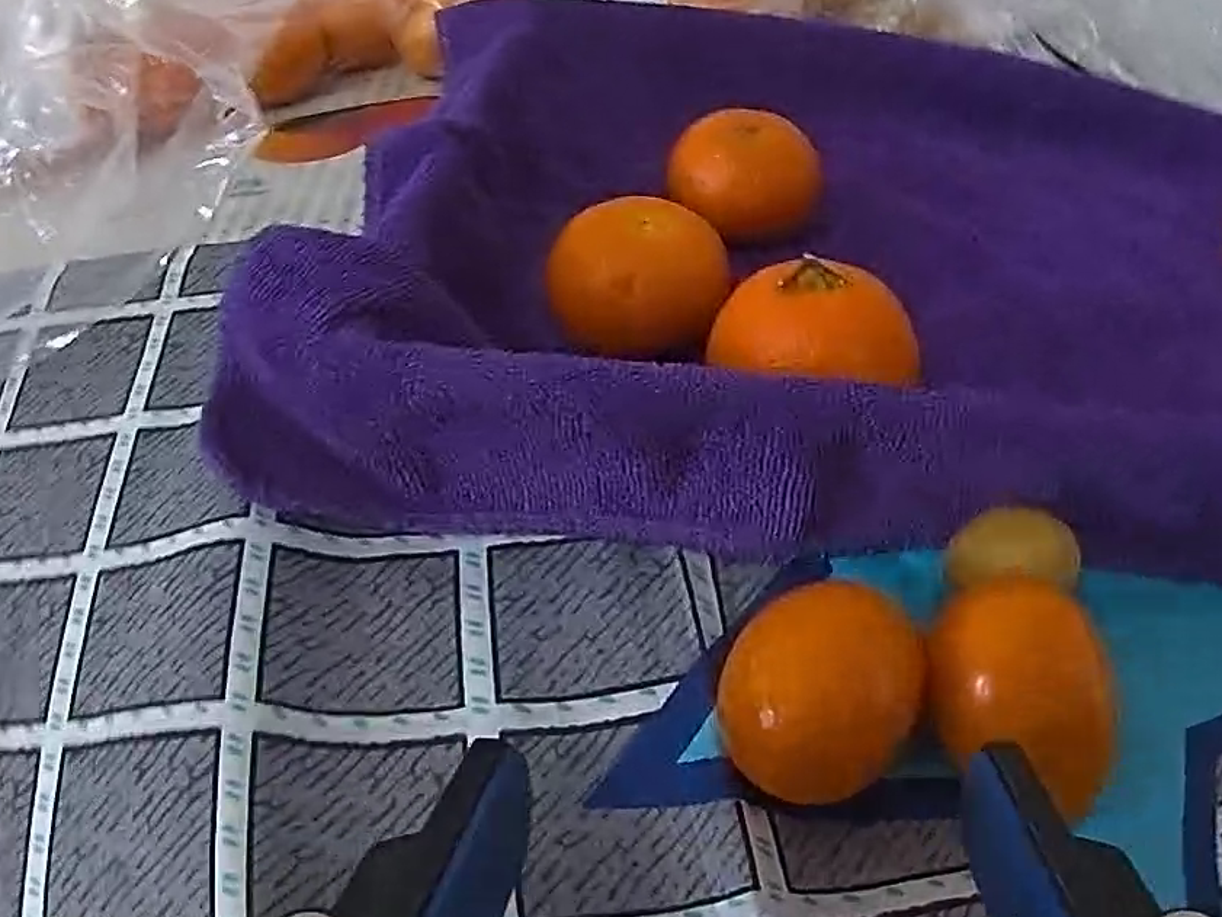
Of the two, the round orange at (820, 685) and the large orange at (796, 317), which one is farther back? the large orange
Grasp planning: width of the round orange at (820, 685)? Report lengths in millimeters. 30 millimeters
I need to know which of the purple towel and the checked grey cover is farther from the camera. the purple towel
